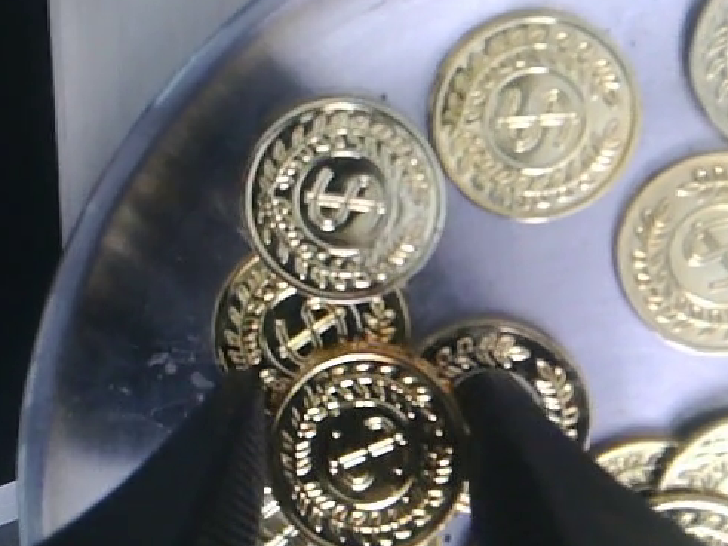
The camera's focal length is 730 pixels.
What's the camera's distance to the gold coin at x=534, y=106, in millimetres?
Approximately 122 millimetres.
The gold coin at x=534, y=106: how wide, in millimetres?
Approximately 33 millimetres.
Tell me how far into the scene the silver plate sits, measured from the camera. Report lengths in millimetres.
Approximately 119 millimetres.
